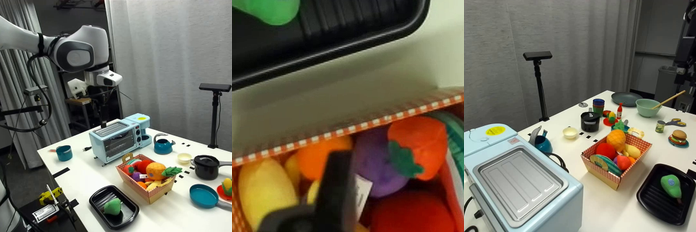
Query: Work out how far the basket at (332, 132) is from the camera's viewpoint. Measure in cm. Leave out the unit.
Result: 48.8
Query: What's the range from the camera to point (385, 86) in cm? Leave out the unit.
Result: 58.8
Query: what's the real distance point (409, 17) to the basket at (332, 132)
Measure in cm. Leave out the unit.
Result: 14.2
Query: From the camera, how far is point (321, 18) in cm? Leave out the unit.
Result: 54.8
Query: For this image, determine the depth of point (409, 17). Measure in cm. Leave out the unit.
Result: 54.3
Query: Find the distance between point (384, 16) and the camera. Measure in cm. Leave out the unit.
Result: 55.3
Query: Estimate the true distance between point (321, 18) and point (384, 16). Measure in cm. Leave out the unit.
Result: 6.2
